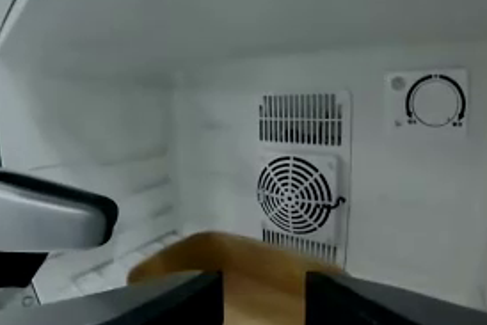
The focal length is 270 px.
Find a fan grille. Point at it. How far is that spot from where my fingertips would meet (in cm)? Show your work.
Where the fingertips would meet: pixel (242, 268), depth ≈ 10.7 cm
Fan grille: pixel (294, 190), depth ≈ 25.0 cm
Ahead = object depth - fingertip depth = 25.0 - 10.7 = 14.3 cm
Right of the fingertips ≈ 4.0 cm
Down from the fingertips ≈ -0.7 cm
Straight-line distance = √(ahead² + right² + down²) = √(14.3² + 4.0² + (-0.7)²) = 14.9 cm
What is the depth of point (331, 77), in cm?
23.0
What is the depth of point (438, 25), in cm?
14.3
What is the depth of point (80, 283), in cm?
24.1
